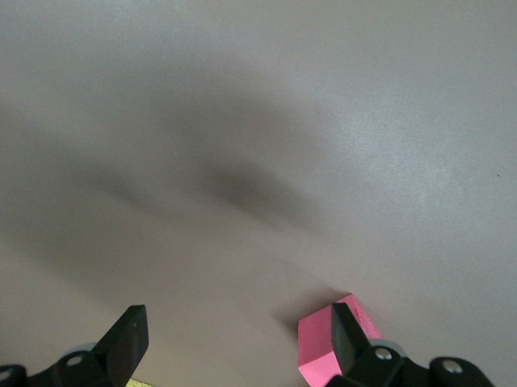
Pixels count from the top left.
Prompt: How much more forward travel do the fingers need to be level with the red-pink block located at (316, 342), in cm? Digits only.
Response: 8.4

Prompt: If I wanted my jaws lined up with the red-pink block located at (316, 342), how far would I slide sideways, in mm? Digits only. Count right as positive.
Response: 58

